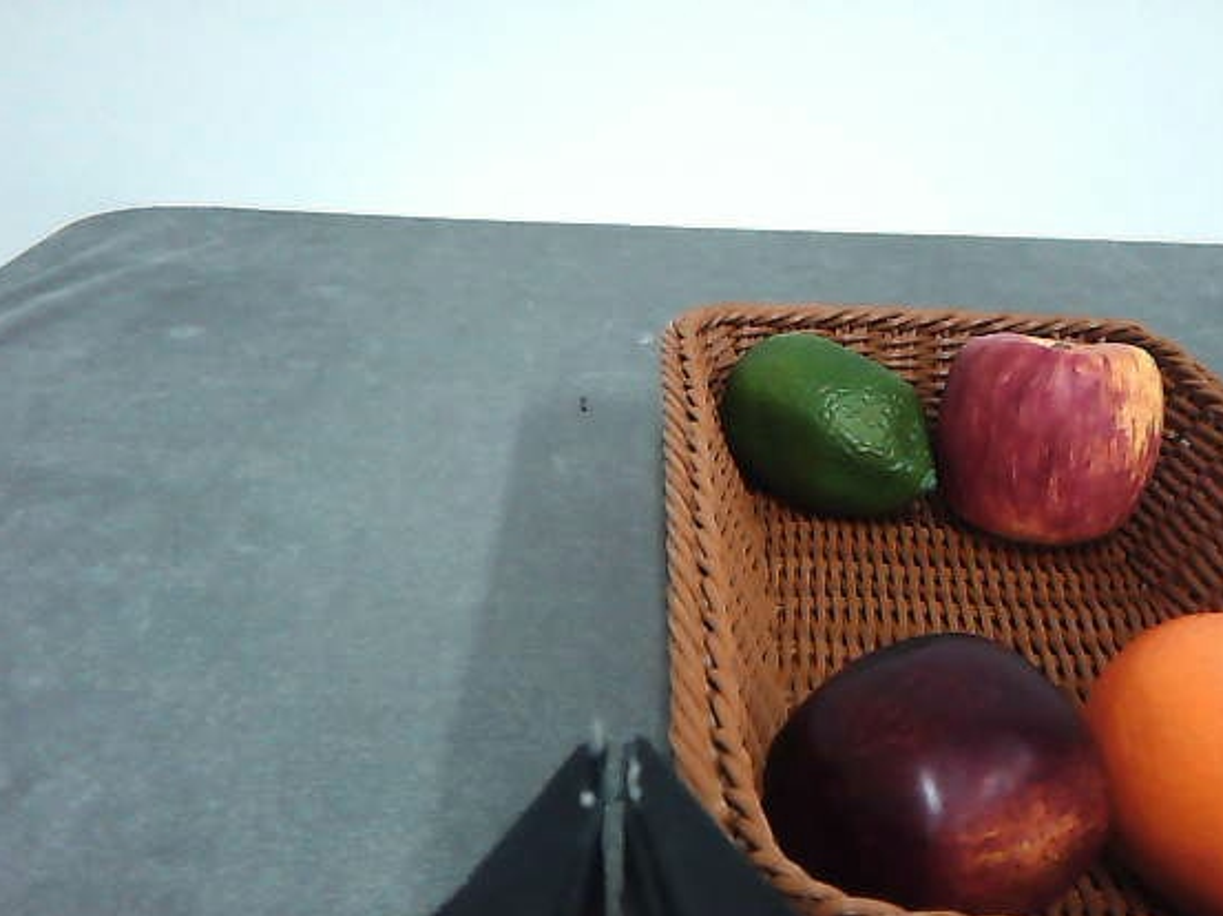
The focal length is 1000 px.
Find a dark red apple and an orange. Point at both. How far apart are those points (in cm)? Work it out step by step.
Dark red apple: at (938, 775), depth ≈ 19.4 cm
Orange: at (1210, 764), depth ≈ 20.4 cm
Difference in the image plane ≈ 5.8 cm
Depth difference = 20.4 − 19.4 = 1.0 cm
Total distance = √(difference in the image plane² + depth difference²) = √(5.8² + 1.0²) = 5.9 cm
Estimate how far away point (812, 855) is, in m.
0.204
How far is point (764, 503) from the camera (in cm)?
37.5
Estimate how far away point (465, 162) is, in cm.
68.3
